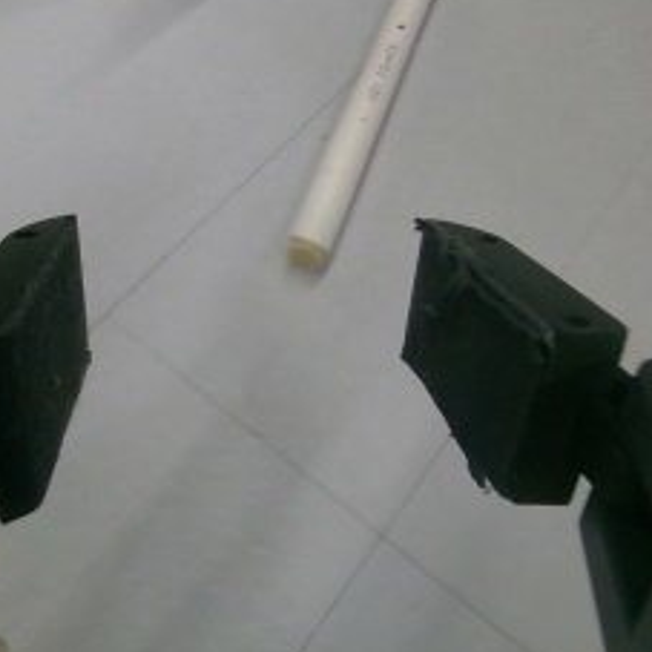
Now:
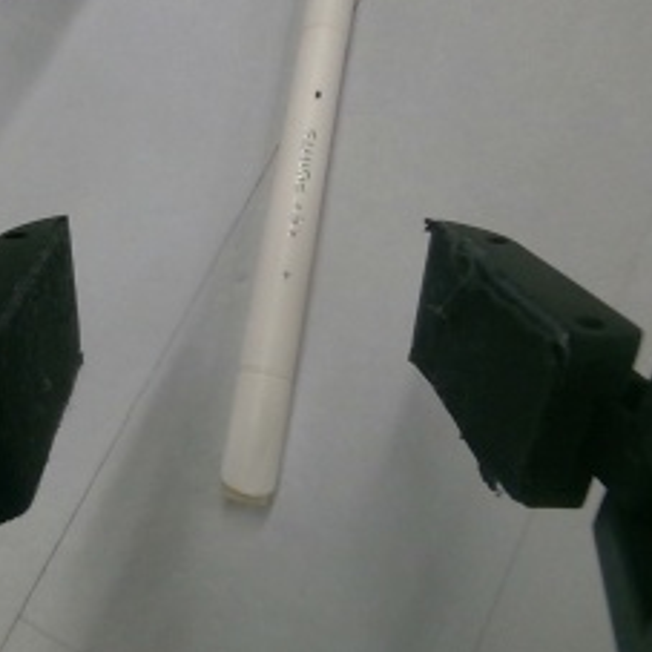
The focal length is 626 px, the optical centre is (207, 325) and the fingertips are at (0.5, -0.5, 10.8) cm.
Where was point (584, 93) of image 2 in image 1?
[599, 73]
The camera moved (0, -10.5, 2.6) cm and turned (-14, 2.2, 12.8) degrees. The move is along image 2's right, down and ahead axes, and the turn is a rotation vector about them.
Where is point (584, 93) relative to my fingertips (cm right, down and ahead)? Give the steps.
Match in image 1: (599, 73)
Lens distortion: small
Corrected for the turn = (599, 73) rotated by (14, -2.2, -12.8) degrees = (534, -214)
Disparity in y = -214 − 93 = -307 px
Pixels from centre = -214 − 325 = -539 px
Depth = (focal length × move down − pixels from centre × move ahead) / disparity = (626 × (-10.5) − (-539) × 2.6) / (-307) = (-6573 − (-1401.4)) / (-307) = -5171.6 / (-307) = 16.8 cm
Right of the camera = (x − centre x) × depth / focal length = (584 − 207) × 16.8 / 626 = 10.1 cm
Down from the camera = (y − centre y) × depth / focal length = (93 − 325) × 16.8 / 626 = -6.2 cm
From the fingertips = (right, down, depth) − fingertips = (10.1, -6.2, 16.8) − (0.5, -0.5, 10.8) = (9.6, -5.7, 6.0) cm
Between the fingers? no
